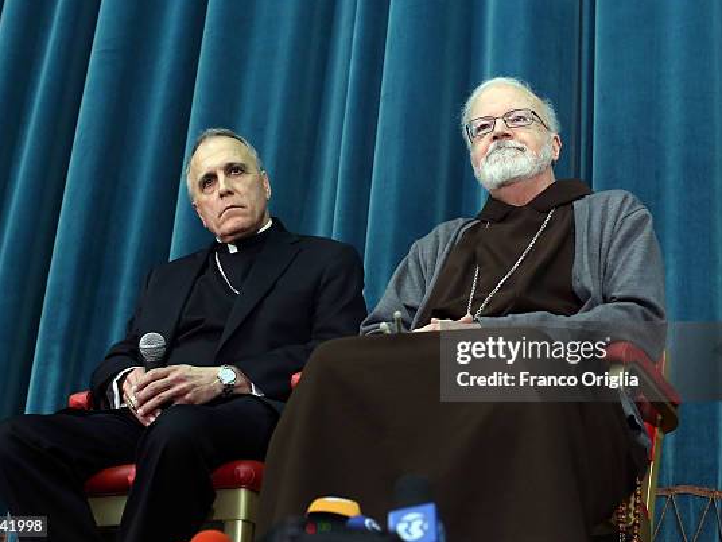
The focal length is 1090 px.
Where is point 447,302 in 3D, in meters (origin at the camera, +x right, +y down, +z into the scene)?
(0.20, 0.07, 2.56)

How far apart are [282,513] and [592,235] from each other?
1.05 metres

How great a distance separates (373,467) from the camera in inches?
74.5

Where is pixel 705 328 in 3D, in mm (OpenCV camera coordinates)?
(906, 151, 2855)

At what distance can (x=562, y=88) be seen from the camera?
3239 mm

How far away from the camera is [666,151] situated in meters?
3.10

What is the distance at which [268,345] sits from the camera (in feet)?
8.85

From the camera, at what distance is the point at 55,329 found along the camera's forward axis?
11.3ft

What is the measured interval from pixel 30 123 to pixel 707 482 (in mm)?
2509

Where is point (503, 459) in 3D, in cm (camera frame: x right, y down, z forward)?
(23, 31, 179)

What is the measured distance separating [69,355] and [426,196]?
1.24 metres

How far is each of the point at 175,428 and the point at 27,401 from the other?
1.40 metres

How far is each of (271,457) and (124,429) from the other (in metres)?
0.66

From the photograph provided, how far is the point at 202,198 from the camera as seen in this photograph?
309cm

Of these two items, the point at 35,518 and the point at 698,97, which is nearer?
the point at 35,518

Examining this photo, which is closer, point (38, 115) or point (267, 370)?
point (267, 370)

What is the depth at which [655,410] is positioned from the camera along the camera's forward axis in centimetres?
213

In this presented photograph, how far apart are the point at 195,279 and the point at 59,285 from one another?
714 mm

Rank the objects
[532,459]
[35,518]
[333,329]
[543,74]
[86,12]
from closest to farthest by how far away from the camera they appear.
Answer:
[532,459], [35,518], [333,329], [543,74], [86,12]

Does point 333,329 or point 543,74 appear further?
point 543,74

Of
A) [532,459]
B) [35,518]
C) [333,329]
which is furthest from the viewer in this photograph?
[333,329]

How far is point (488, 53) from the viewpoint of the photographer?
3.35m

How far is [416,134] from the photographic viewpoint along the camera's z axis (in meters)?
3.29
